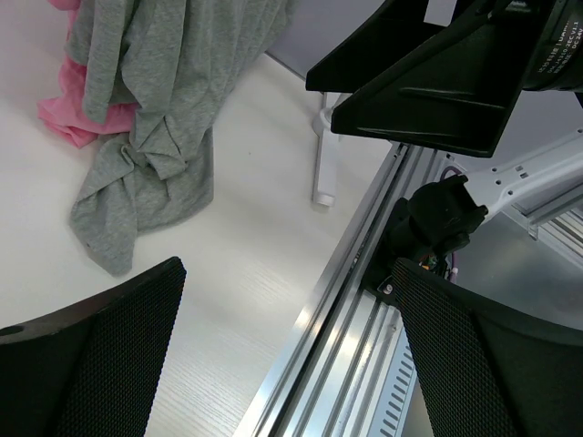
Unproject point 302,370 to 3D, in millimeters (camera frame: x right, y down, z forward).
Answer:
(12, 172, 411)

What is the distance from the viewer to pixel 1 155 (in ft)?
1.314

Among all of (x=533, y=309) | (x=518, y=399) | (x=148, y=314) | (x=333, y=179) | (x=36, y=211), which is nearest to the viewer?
(x=518, y=399)

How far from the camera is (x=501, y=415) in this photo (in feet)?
0.242

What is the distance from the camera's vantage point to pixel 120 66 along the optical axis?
348mm

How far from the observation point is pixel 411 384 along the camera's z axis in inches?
17.54

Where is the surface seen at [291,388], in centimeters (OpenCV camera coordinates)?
(-0.2, 18.6, 39.5)

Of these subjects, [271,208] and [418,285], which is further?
[271,208]

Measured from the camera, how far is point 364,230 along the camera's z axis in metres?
0.556

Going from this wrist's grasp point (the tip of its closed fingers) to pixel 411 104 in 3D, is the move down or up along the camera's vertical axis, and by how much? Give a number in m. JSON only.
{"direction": "up", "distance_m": 0.076}

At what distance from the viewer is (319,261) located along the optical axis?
1.611 feet

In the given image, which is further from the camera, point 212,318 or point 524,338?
point 212,318

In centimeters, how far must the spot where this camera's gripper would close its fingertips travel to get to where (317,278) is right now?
33.4

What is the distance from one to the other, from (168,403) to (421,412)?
30.0 cm

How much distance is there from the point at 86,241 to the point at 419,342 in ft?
1.201

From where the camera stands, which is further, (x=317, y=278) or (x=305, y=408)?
(x=317, y=278)

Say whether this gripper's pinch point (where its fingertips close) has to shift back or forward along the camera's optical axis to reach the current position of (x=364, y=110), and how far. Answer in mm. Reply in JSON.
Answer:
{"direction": "forward", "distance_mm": 23}

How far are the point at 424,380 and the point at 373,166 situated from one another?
554 mm

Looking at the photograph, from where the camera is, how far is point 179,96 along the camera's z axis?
16.67 inches

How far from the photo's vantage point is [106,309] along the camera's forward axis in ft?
0.293

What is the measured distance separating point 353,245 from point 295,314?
0.152 metres

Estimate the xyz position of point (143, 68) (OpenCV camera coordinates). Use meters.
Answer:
(-0.146, -0.149, 0.343)

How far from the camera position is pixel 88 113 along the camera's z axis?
1.195ft

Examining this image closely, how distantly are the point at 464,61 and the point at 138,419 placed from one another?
0.621 ft

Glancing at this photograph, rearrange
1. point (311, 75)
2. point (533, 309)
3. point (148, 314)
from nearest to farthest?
point (148, 314) → point (311, 75) → point (533, 309)

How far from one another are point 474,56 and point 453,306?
0.124 m

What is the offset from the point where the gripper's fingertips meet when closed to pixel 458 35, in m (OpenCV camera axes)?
(0.074, -0.101, 0.004)
